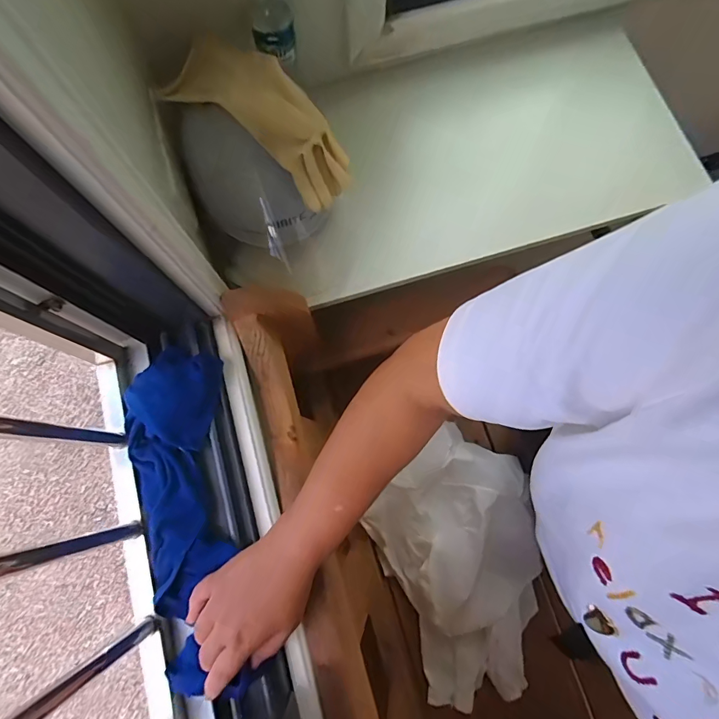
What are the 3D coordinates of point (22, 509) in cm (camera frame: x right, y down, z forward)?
(-115.4, 51.5, 145.0)

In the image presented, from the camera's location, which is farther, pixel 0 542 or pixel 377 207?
pixel 0 542

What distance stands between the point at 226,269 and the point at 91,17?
358 millimetres

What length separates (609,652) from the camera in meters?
0.271

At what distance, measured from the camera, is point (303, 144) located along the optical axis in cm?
51.6

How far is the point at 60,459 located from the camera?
1.499 metres

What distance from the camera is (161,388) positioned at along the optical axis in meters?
0.488

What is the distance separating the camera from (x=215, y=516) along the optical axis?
0.478m

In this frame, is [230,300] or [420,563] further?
[420,563]

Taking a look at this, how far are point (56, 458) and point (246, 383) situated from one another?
1.383m

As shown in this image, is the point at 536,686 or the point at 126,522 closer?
the point at 126,522

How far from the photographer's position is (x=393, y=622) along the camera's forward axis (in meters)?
0.836

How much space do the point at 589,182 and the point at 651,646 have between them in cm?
84.9

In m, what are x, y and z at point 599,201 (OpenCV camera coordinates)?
(0.490, -0.322, 0.864)

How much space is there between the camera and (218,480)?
1.610 feet

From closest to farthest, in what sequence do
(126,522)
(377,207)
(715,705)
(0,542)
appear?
(715,705) < (126,522) < (377,207) < (0,542)

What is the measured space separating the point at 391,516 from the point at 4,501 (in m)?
1.455

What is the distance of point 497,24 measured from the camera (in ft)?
2.288

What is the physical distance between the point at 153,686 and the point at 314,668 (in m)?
0.177

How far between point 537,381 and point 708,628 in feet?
0.468

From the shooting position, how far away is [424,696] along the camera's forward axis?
807 mm

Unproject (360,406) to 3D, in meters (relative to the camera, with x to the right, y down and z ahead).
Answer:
(0.001, 0.040, 0.355)

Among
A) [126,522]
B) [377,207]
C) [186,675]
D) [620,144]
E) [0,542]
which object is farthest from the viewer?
[0,542]
